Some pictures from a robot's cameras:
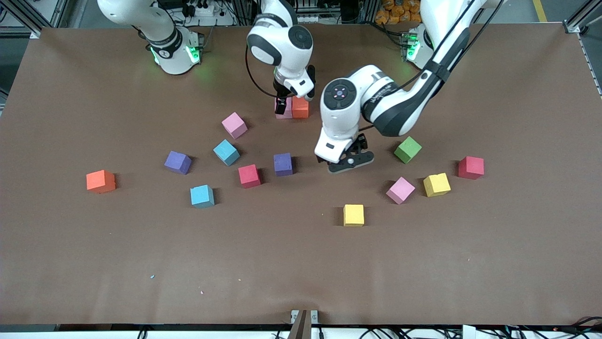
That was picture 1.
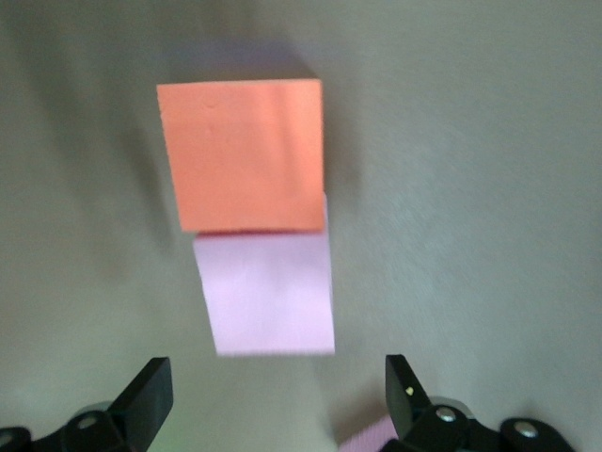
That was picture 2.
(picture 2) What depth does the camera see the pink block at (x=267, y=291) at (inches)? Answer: 6.7 inches
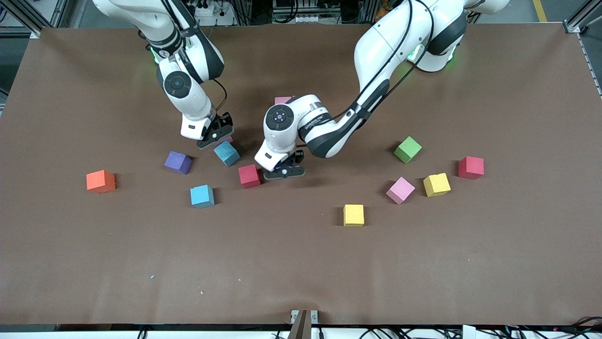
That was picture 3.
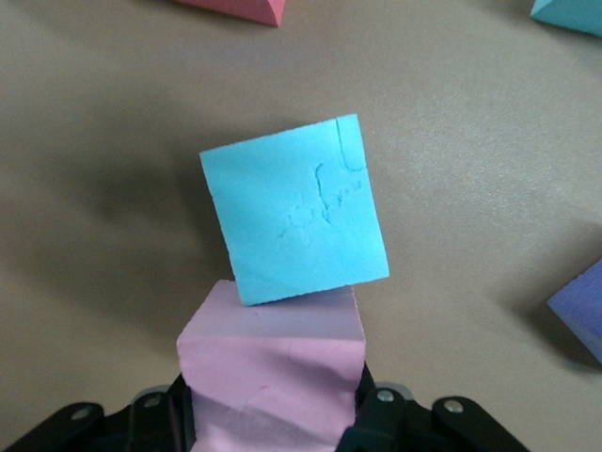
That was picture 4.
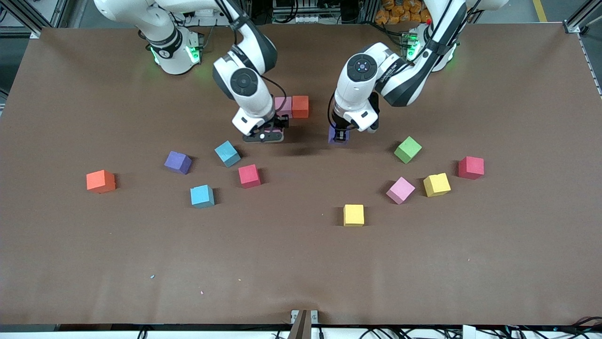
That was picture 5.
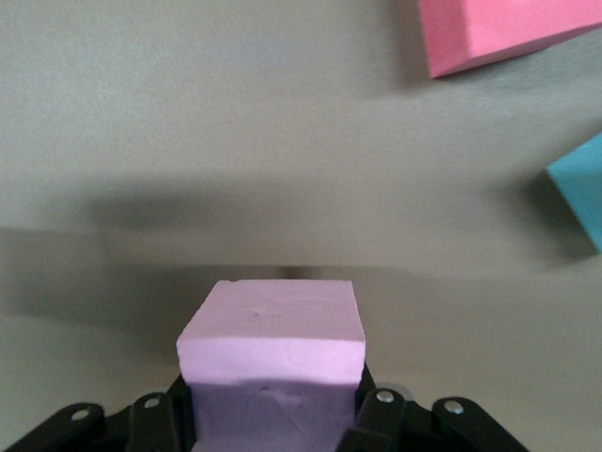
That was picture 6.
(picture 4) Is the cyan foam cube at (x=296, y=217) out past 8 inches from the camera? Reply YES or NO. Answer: NO
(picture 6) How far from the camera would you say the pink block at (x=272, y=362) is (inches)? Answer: 4.5 inches
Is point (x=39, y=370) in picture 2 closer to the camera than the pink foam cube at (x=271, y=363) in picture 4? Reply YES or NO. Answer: NO
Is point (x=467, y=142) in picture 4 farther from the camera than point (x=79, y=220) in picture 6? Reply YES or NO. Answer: NO
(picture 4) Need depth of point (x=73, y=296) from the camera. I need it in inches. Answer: 8.1 inches
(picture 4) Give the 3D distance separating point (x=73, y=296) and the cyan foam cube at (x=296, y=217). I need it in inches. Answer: 6.1 inches
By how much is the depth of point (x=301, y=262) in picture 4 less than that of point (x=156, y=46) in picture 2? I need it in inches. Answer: 2.0 inches
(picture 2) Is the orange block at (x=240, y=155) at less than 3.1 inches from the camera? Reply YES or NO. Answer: NO
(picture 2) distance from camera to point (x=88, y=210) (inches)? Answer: 8.6 inches
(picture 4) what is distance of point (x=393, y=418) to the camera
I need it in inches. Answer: 4.0 inches
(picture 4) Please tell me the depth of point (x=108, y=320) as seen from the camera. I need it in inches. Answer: 8.2 inches
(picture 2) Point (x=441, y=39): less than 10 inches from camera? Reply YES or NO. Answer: YES
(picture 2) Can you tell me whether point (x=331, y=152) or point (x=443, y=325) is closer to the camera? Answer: point (x=331, y=152)
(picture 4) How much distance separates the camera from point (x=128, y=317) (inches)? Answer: 8.1 inches
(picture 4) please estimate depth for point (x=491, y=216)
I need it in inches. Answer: 7.3 inches
